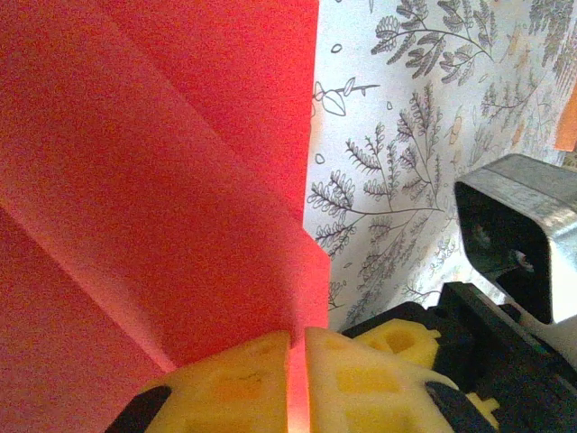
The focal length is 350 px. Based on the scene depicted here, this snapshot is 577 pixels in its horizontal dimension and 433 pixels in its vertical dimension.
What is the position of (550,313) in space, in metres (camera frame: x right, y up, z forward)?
(0.079, -0.030, 0.107)

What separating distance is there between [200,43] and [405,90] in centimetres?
8.7

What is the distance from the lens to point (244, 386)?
0.066m

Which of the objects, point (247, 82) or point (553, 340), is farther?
point (553, 340)

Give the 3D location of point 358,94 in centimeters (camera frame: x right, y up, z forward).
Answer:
(2.0, 3.7, 10.7)

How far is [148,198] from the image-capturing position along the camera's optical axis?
0.061 m

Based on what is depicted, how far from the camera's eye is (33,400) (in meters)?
0.062

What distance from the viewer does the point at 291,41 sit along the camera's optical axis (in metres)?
0.075

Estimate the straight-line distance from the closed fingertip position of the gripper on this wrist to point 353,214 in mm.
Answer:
54

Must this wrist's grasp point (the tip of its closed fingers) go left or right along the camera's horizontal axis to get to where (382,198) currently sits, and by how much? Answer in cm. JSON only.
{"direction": "right", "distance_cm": 3.5}

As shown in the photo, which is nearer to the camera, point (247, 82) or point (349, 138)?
point (247, 82)

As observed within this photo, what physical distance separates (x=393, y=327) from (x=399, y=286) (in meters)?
0.047

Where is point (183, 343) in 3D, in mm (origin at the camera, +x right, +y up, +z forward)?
(-23, -27, 75)

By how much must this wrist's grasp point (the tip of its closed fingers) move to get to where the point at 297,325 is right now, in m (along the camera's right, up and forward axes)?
(0.000, 0.005, 0.003)

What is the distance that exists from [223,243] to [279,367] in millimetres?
27

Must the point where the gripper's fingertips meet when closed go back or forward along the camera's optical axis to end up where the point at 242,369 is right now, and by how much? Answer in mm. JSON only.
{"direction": "back", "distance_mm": 23}

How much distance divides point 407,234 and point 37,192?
152mm

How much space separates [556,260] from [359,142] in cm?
6.5

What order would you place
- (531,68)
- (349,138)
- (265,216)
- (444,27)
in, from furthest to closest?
(531,68), (444,27), (349,138), (265,216)

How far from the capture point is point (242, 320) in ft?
0.270

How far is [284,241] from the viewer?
8.3cm

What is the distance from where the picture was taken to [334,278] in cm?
13.4

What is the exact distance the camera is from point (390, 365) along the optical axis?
6.9 cm

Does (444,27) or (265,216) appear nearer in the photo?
(265,216)

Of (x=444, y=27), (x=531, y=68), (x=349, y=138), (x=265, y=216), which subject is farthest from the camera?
(x=531, y=68)

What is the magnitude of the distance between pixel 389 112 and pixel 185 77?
0.081 meters

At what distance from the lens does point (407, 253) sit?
7.06 inches
